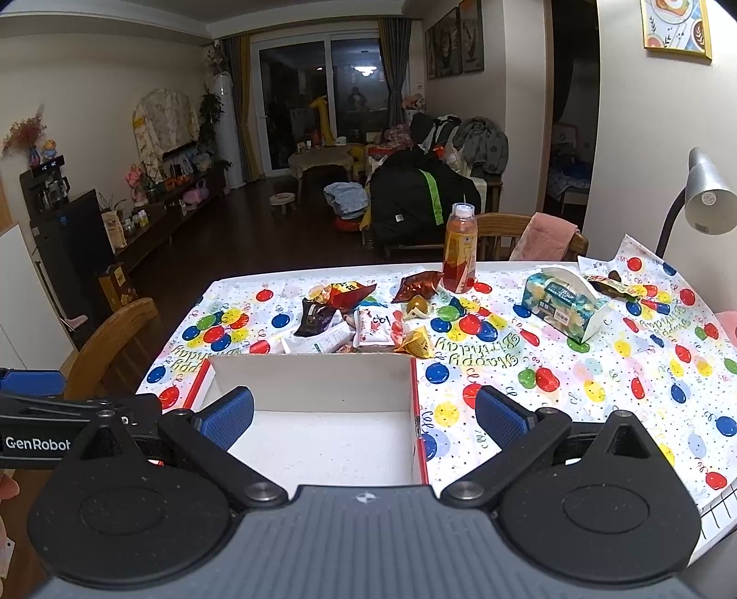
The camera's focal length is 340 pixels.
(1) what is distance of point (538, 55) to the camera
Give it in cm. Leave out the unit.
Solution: 159.4
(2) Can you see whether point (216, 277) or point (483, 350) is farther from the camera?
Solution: point (216, 277)
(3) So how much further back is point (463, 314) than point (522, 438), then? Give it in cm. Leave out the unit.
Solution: 58.3
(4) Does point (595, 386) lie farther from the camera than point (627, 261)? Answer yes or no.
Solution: no
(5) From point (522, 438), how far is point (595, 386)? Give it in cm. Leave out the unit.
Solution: 54.0
